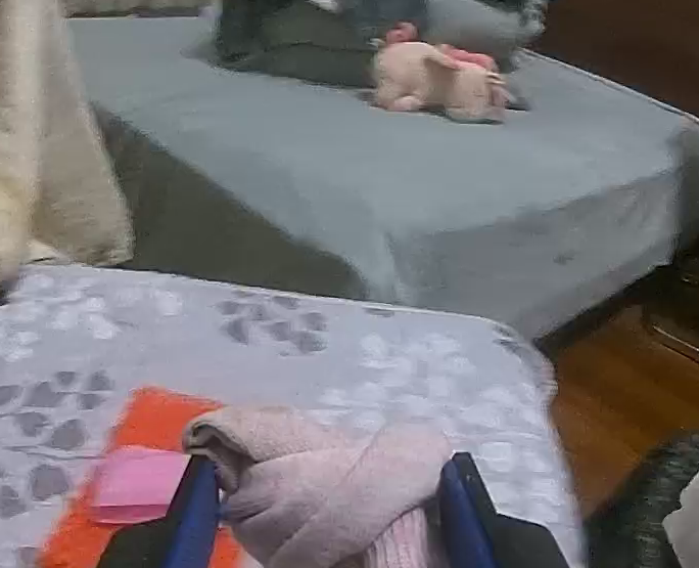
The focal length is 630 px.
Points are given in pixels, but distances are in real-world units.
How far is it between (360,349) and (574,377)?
1013mm

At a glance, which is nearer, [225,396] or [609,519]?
[609,519]

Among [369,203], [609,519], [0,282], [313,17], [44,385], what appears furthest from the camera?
[313,17]

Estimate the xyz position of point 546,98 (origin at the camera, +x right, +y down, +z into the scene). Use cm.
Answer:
(56.4, -53.1, 168.3)

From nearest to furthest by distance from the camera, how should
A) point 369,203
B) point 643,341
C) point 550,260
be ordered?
point 369,203
point 550,260
point 643,341

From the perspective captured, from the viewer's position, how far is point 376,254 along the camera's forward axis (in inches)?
29.87

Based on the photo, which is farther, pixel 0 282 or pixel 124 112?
pixel 124 112

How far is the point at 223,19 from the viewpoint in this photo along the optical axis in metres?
1.47

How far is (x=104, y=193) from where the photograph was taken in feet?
2.16

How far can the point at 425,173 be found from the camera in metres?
0.95

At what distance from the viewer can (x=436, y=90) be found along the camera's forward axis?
128.2 cm

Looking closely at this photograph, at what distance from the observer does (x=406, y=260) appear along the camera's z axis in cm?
80.5

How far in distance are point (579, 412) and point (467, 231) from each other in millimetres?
590

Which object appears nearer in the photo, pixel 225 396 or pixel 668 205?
pixel 225 396

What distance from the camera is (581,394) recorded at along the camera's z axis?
1294 millimetres

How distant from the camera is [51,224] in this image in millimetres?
609

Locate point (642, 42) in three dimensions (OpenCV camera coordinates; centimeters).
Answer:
(116.0, -95.9, 215.8)

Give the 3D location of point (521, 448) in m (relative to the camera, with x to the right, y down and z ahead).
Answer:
(0.116, 0.110, 0.401)

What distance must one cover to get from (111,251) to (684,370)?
1.38 meters

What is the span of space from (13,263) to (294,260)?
395mm

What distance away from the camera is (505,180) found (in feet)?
3.30

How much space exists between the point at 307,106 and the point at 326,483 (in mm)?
1172

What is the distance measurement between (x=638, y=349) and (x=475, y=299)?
30.65 inches
